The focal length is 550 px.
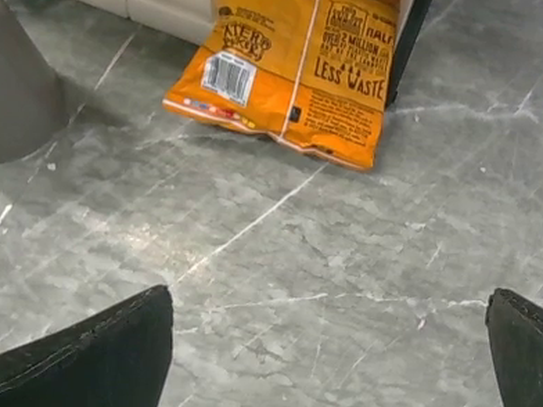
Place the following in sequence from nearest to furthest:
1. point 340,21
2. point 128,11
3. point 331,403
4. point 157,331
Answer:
point 157,331
point 331,403
point 340,21
point 128,11

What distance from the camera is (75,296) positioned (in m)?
0.444

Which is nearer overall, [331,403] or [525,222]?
[331,403]

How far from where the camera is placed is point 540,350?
10.1cm

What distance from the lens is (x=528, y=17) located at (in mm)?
528

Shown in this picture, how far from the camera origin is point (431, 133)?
0.489m

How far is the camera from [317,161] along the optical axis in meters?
0.479

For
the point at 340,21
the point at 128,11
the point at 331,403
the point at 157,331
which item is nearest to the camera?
the point at 157,331

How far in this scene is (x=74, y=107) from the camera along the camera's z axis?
49.0cm

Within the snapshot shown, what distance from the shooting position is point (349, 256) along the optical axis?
1.493 feet

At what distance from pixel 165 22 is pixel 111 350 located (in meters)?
0.431

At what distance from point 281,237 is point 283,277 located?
34 mm

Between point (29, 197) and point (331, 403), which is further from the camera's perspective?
point (29, 197)

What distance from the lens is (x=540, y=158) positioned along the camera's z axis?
48.4 centimetres

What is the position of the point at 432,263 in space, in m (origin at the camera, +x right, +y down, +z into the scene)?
(0.139, 0.052, 0.454)

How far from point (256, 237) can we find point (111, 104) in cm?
16.9

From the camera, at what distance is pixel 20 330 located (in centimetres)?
43.6

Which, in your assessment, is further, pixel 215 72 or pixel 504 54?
pixel 504 54

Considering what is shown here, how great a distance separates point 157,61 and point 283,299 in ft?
0.779

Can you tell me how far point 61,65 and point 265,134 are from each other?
0.183 metres

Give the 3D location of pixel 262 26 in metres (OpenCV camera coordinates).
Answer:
(-0.006, -0.134, 0.427)

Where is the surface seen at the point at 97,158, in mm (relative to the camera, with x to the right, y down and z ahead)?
(-142, -37, 477)

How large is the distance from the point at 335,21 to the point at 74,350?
0.407 m
